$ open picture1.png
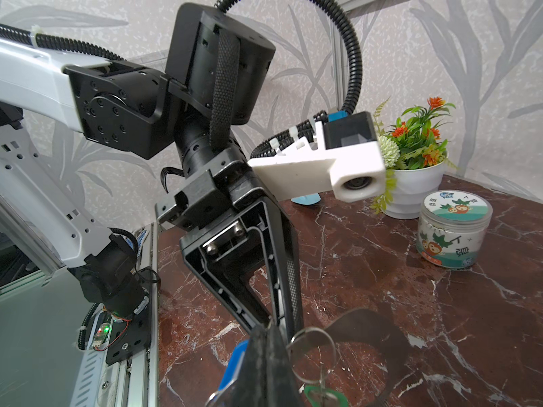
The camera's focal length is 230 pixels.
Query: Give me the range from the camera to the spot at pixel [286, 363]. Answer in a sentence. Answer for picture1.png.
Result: The spot at pixel [286, 363] is at a depth of 2.8 inches.
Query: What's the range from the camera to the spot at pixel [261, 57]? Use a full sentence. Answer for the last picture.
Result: The camera's distance to the spot at pixel [261, 57] comes out to 6.5 inches.
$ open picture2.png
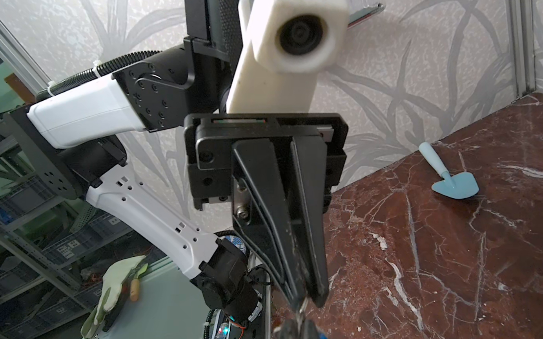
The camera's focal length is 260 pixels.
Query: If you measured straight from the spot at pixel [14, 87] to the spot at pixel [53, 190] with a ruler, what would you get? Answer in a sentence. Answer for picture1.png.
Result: As the crow flies, the spot at pixel [14, 87] to the spot at pixel [53, 190] is 6.5 inches.
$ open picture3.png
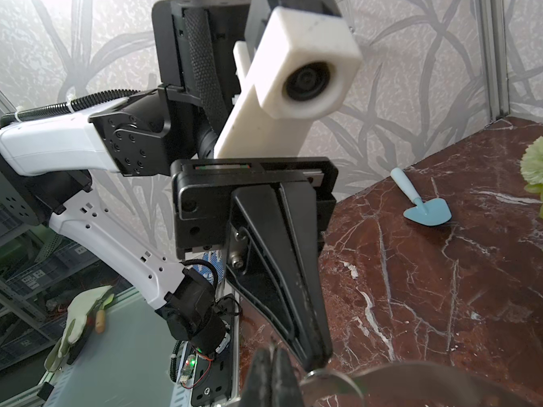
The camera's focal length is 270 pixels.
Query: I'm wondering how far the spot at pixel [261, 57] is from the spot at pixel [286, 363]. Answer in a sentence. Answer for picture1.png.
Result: The estimated distance from the spot at pixel [261, 57] to the spot at pixel [286, 363] is 6.8 inches.
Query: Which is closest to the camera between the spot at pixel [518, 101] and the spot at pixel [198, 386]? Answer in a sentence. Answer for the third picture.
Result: Measured from the camera, the closer of the spot at pixel [518, 101] and the spot at pixel [198, 386] is the spot at pixel [198, 386].
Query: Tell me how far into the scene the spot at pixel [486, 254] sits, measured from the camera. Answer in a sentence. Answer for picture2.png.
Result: The spot at pixel [486, 254] lies at roughly 14.0 inches from the camera.
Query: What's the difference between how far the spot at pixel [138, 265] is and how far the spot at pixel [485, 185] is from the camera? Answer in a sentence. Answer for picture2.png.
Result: The range offset of the spot at pixel [138, 265] beyond the spot at pixel [485, 185] is 17.0 inches.
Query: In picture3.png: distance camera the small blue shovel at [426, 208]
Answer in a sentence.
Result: The small blue shovel at [426, 208] is at a depth of 20.5 inches.
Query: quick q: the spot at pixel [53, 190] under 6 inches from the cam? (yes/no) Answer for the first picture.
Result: No
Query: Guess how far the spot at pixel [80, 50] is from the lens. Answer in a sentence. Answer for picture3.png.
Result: The range from the camera to the spot at pixel [80, 50] is 22.4 inches.
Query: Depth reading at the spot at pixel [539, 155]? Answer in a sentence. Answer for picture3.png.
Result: The camera sees the spot at pixel [539, 155] at a depth of 11.4 inches.
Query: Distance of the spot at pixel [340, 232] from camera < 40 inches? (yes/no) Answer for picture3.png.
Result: Yes
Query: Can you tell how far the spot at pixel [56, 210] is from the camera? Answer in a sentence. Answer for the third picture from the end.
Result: Along the camera's viewing axis, the spot at pixel [56, 210] is 12.3 inches out.
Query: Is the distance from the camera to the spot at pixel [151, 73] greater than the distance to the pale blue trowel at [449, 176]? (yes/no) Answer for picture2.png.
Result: No
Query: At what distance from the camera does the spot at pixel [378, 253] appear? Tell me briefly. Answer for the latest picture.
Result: The spot at pixel [378, 253] sits 19.6 inches from the camera.
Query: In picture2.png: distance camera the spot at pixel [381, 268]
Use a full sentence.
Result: The camera's distance to the spot at pixel [381, 268] comes out to 17.0 inches.
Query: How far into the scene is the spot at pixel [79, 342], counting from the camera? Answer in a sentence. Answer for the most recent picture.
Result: The scene depth at the spot at pixel [79, 342] is 27.4 inches.
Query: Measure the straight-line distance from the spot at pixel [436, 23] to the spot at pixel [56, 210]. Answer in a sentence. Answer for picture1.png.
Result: distance from the spot at pixel [436, 23] to the spot at pixel [56, 210] is roughly 30.9 inches
